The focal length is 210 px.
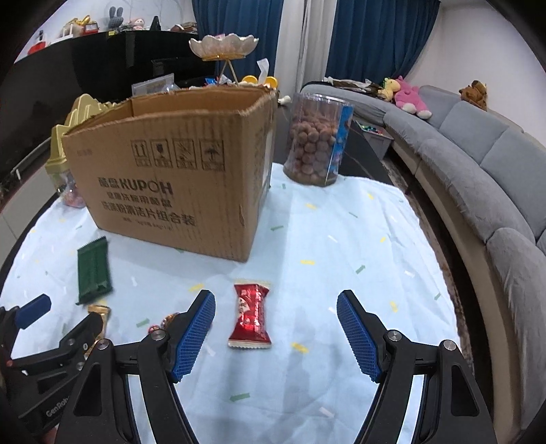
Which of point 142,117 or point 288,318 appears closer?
point 142,117

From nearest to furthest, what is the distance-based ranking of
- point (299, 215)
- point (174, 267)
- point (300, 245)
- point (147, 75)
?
point (174, 267) < point (300, 245) < point (299, 215) < point (147, 75)

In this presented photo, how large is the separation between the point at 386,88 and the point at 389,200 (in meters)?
2.323

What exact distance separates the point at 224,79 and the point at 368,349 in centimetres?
101.8

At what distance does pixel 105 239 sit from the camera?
0.684 ft

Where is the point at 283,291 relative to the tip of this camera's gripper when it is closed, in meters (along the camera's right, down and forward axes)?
(0.005, 0.018, 0.068)

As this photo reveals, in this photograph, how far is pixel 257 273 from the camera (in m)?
0.210

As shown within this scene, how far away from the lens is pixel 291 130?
0.994 ft

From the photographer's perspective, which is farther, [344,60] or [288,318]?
[344,60]

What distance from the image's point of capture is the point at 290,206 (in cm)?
28.7

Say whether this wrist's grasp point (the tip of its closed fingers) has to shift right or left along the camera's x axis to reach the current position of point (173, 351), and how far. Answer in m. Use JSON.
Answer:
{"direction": "left", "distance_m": 0.041}

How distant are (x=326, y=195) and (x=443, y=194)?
84.6cm

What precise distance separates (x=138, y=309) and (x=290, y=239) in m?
0.184

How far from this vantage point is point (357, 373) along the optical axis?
14.2cm

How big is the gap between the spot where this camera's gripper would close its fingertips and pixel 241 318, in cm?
5.2

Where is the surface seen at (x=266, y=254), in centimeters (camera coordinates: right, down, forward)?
(-1.1, 2.1, 22.7)

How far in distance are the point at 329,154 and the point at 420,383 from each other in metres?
0.317

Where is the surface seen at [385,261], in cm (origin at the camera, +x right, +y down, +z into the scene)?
(13.3, 3.2, 23.1)

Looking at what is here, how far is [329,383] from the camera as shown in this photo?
13.7 cm

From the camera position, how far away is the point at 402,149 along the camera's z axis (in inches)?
46.23

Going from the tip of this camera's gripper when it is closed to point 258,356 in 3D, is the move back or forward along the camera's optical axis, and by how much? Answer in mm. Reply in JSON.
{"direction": "forward", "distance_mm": 23}

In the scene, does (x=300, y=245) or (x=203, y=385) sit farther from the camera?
(x=300, y=245)

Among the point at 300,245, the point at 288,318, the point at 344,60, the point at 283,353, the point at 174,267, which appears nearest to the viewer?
the point at 283,353

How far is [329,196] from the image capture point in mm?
313

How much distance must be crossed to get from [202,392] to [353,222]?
0.264 meters

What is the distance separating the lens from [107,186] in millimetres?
161

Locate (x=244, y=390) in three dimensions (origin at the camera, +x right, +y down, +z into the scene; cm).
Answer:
(-2.5, 12.1, 13.1)
